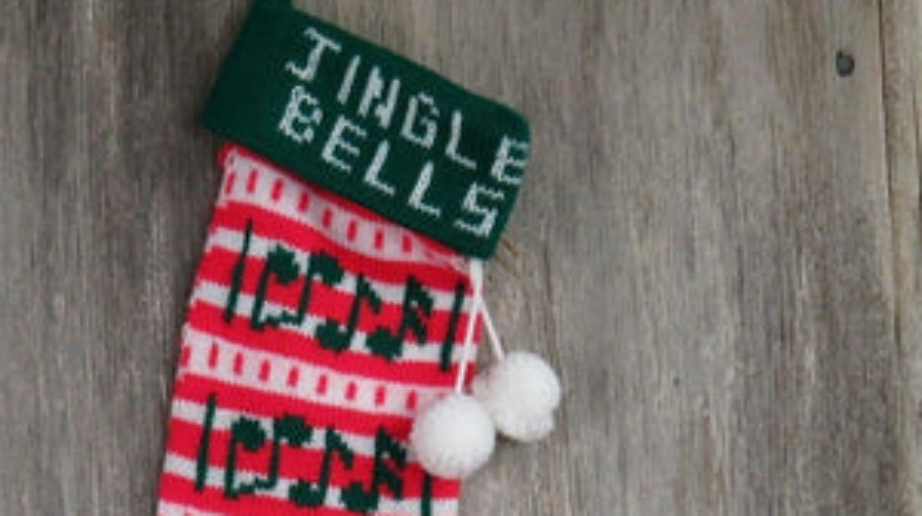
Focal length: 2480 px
Estimate the physical length of the pom pom pair at x=487, y=416 from the picture. (Unit: cm) Digits only. 6.0
From the image, estimate how long the white string at x=471, y=327 really is. (Unit: cm) Digits only. 4.9
